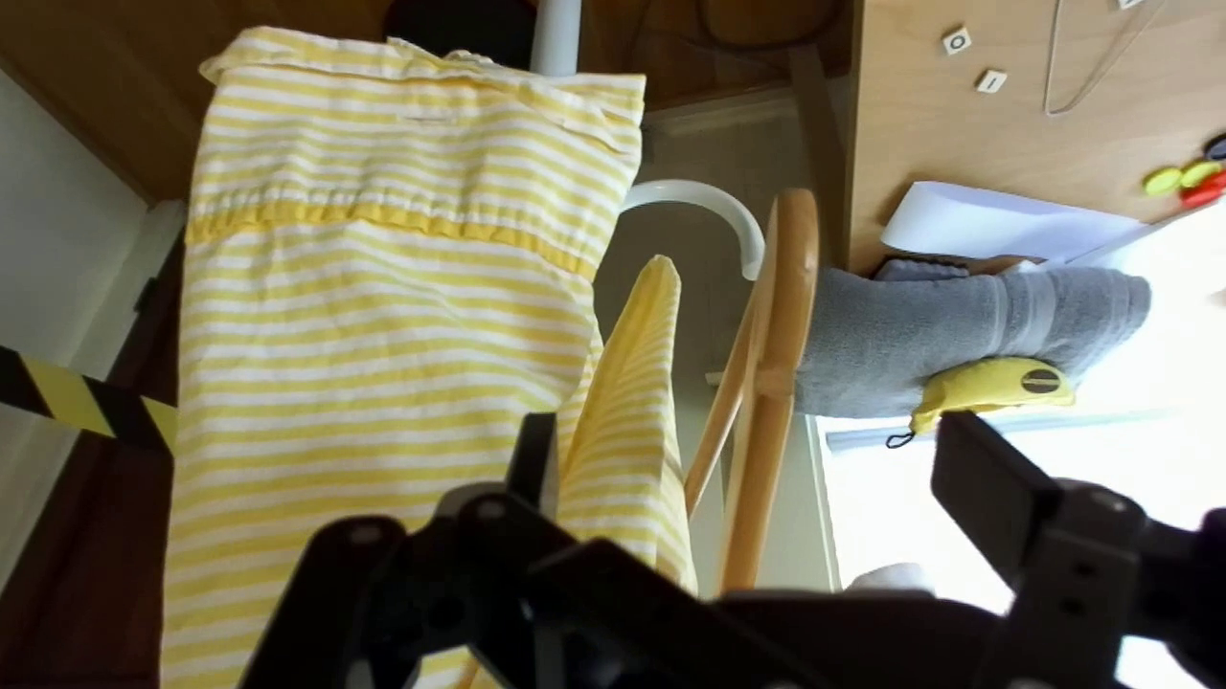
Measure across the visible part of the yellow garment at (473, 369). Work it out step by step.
Real size ≈ 16.1 cm
Edges: (180, 357), (668, 378)
Size in pixels = √((668 − 180)² + (378 − 357)²) = 488 px
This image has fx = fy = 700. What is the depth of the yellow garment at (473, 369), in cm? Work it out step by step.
Depth = focal length × real size / size in pixels = 700 × 16.1 / 488 = 23.1 cm
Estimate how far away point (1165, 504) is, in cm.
91.2
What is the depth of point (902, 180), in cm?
71.2
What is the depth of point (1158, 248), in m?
0.79
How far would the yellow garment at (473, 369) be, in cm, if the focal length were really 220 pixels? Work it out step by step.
Depth = focal length × real size / size in pixels = 220 × 16.1 / 488 = 7.3 cm
